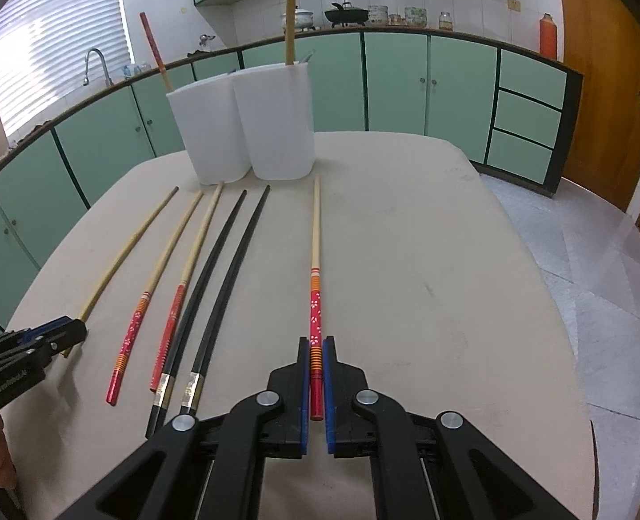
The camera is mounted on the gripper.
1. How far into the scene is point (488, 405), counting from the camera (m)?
0.104
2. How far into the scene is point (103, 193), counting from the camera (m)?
1.104
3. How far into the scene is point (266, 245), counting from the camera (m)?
0.206
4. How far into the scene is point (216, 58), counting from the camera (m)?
1.395
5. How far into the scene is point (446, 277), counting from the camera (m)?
0.167
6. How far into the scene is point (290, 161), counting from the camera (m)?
0.267
